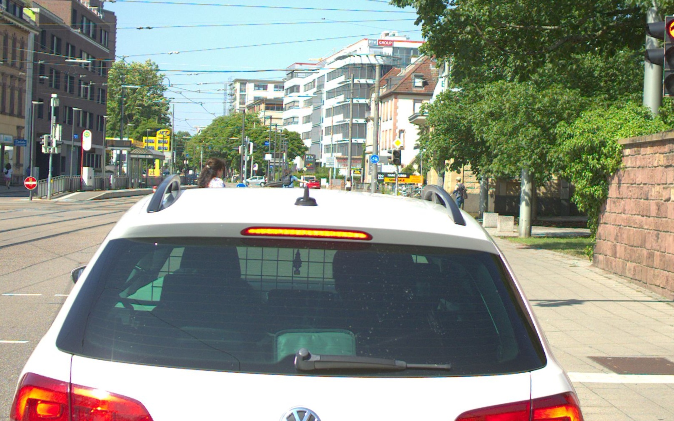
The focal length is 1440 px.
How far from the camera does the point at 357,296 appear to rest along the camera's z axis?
377 cm

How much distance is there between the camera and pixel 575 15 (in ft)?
96.0

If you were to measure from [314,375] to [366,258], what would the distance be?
16.1 inches

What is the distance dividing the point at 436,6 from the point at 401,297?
954 inches

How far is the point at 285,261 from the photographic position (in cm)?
388

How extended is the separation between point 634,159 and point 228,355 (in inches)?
716

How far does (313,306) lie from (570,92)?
35.3 metres

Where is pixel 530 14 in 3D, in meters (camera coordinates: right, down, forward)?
(3.71, -3.73, 27.56)

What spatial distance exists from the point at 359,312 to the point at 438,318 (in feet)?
0.68

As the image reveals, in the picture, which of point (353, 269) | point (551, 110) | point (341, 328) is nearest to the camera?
point (341, 328)

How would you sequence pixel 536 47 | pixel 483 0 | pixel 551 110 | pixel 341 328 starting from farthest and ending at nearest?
1. pixel 551 110
2. pixel 536 47
3. pixel 483 0
4. pixel 341 328

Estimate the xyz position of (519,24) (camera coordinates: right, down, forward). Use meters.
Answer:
(3.57, -3.61, 28.07)

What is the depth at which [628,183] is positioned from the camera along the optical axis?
2158 cm

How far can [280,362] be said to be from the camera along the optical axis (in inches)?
148

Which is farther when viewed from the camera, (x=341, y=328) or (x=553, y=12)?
(x=553, y=12)

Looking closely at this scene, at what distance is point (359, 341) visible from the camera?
366 centimetres

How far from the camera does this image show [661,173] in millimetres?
19512

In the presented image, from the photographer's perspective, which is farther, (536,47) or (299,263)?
(536,47)

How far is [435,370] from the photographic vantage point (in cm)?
366

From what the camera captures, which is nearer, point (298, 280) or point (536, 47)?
point (298, 280)

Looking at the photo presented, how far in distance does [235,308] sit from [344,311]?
0.91ft

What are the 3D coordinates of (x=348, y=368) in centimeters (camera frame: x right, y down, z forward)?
(3, 41, 379)

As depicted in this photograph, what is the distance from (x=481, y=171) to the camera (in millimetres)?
58860
